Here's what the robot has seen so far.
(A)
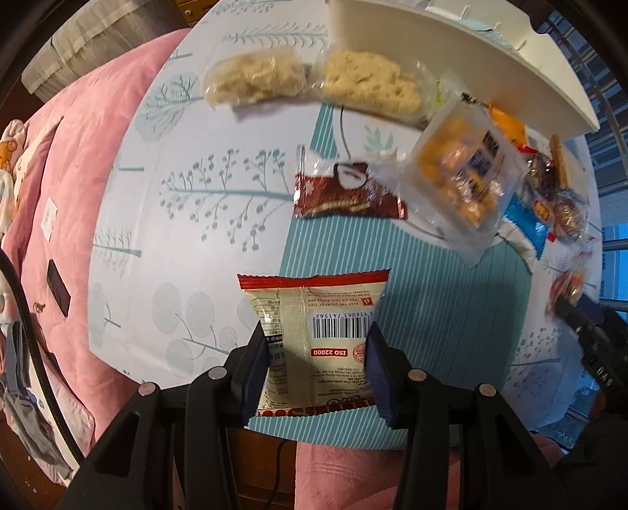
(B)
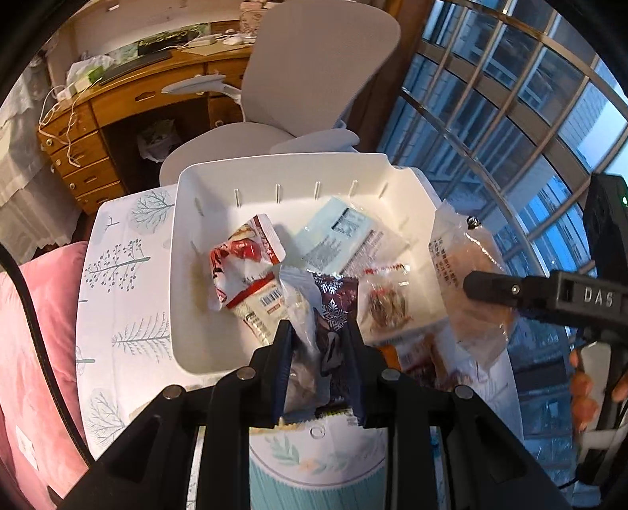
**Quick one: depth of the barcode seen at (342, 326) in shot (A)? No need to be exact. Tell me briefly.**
I'd say 99 mm.

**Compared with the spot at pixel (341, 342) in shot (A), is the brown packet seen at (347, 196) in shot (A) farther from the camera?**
yes

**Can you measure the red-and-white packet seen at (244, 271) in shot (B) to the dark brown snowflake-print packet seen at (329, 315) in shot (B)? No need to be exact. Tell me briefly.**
It comes to 164 mm.

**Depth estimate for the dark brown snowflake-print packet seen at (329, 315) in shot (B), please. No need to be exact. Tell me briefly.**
It's roughly 118 mm from the lens.

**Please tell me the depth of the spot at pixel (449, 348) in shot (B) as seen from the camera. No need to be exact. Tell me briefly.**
Roughly 255 mm.

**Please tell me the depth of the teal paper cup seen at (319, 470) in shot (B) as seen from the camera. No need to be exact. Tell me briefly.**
The depth is 191 mm.

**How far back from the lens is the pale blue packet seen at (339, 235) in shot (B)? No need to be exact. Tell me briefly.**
It's roughly 313 mm from the lens.

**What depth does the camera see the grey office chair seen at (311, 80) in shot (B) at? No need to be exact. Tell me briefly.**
532 mm or so.

